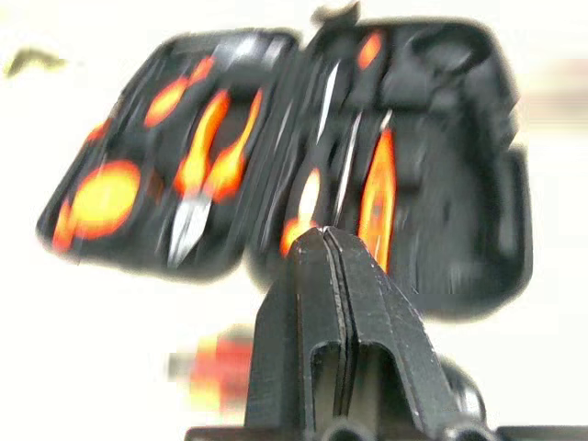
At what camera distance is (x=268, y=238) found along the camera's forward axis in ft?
0.640

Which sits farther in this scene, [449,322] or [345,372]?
[449,322]

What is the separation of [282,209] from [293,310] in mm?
127

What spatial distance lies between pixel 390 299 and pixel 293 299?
1.8 centimetres

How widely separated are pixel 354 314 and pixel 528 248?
0.141 metres

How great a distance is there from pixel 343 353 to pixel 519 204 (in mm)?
150

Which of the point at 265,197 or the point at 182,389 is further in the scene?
the point at 265,197

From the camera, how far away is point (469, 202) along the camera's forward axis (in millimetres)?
172

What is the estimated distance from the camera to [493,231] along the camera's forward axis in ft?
0.543

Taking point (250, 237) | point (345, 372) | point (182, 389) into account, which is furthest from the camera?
point (250, 237)

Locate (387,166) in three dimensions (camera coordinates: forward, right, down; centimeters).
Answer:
(18.5, 4.8, -2.8)

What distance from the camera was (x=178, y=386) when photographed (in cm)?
14.4

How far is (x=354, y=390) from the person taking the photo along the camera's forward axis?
2.43 inches

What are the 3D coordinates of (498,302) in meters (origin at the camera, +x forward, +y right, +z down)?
(0.158, 0.090, 0.036)

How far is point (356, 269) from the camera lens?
2.80 inches

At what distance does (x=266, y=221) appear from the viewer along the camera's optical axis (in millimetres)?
191

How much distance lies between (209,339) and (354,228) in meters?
0.083

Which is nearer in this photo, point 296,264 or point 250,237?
point 296,264

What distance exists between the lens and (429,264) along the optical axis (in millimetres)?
163

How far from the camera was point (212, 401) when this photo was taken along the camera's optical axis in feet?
0.466

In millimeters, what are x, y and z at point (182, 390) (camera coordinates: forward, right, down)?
(144, -44, 67)

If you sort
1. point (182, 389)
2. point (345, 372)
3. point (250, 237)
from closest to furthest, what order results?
point (345, 372) → point (182, 389) → point (250, 237)

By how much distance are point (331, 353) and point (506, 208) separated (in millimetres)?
146
